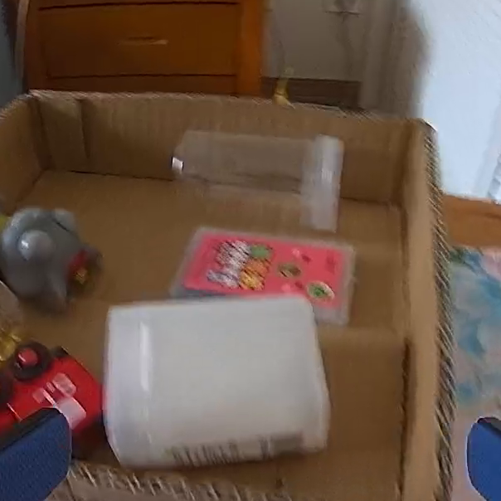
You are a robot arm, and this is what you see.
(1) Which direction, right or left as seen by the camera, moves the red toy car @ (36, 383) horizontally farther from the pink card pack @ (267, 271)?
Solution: left
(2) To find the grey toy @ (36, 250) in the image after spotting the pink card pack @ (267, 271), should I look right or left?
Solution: left
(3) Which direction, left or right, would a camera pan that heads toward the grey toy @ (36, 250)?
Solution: left
